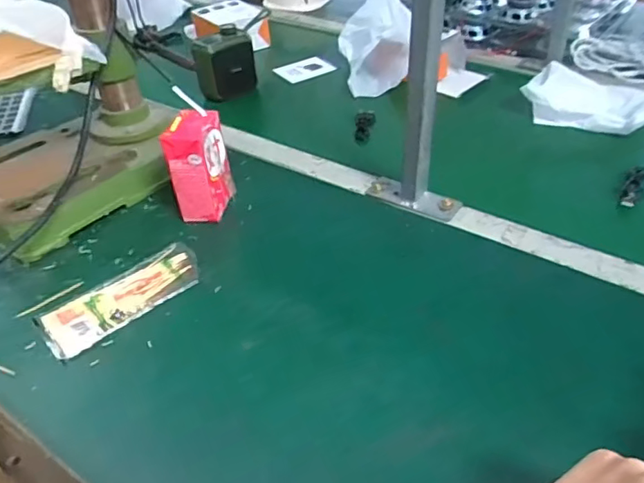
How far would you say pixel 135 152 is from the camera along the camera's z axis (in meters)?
0.654

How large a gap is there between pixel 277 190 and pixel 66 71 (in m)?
0.250

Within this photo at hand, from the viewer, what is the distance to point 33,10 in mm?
533

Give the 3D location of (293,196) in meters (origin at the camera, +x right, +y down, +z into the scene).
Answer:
(-0.033, -0.054, 0.648)

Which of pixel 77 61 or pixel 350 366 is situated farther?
pixel 77 61

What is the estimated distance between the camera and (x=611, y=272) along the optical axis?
499mm

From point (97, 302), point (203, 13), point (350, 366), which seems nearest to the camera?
point (350, 366)

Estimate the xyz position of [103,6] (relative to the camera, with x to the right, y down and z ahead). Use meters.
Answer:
(-0.244, -0.264, 0.622)

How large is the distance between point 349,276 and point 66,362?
260mm

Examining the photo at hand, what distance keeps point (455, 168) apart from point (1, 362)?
89.2cm

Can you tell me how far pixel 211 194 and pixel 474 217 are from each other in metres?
0.289

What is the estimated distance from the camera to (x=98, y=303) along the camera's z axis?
51.2 centimetres

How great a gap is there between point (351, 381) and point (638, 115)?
0.581 metres

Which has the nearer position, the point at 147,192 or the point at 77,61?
the point at 77,61

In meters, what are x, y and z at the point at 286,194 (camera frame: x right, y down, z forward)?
(-0.042, -0.057, 0.654)

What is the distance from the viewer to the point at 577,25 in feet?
3.189

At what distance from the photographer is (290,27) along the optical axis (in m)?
1.142

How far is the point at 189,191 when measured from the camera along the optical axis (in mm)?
582

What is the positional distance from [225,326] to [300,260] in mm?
119

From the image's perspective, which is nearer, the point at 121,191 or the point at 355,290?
the point at 355,290

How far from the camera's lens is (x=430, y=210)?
595mm

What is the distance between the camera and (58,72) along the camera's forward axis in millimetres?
542

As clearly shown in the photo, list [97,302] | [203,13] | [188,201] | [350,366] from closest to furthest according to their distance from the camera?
[350,366] → [97,302] → [188,201] → [203,13]
